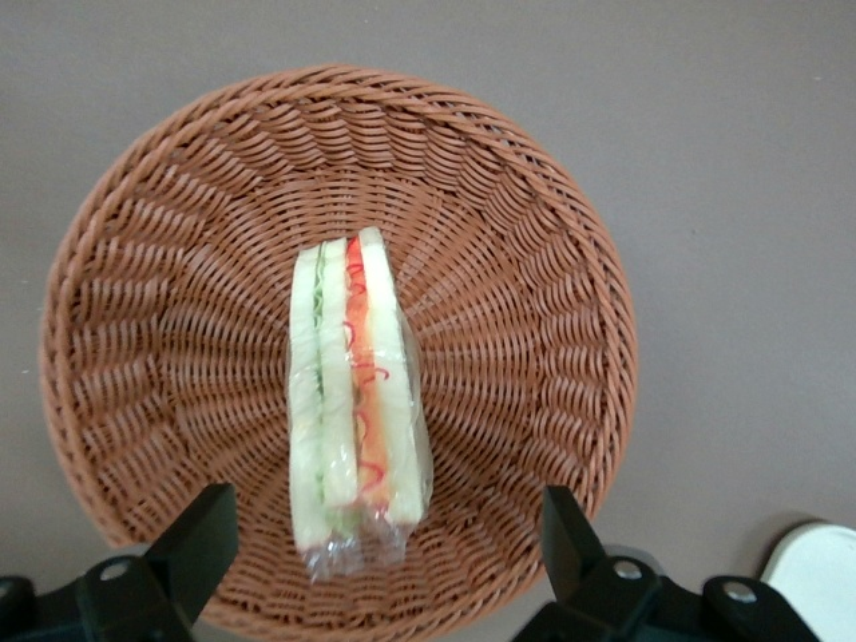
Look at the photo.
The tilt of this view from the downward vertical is 6 deg.
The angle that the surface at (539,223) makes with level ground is 67 deg.
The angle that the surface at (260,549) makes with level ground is 50 deg.
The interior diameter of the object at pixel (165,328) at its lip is 271 mm.
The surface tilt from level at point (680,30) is 0 deg.
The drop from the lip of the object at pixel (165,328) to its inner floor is 48 mm.
